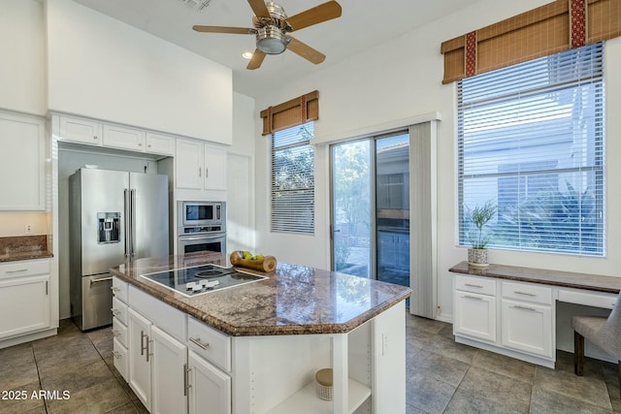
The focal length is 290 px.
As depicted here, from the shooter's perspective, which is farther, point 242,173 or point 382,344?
point 242,173

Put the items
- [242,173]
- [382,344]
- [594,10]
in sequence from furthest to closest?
[242,173] → [594,10] → [382,344]

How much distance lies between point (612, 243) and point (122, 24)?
5.35 m

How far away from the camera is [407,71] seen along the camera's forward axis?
3604mm

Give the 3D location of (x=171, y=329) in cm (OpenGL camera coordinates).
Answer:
(-73, -64, -152)

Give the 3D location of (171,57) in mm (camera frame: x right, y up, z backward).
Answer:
(-1812, 1945, -3771)

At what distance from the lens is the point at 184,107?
3910 millimetres

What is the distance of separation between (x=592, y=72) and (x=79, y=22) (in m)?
4.98

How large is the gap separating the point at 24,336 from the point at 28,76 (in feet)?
8.64

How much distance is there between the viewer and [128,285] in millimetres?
1981

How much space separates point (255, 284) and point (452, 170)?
2.59 m

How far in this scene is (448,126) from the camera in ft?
10.7

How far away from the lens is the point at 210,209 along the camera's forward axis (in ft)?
13.9

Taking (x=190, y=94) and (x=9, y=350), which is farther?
(x=190, y=94)

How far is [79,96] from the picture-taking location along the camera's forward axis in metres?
3.04

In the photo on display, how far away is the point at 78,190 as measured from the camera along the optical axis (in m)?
3.11

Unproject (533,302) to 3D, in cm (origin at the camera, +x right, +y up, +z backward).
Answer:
(180, -78, -235)

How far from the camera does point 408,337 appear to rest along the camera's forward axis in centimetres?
289

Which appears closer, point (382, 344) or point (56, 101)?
point (382, 344)

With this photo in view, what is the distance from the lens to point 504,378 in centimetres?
220

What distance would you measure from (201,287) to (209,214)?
2.75 metres

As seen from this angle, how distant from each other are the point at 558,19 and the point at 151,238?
15.6 feet

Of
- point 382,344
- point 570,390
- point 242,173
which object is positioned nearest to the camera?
point 382,344
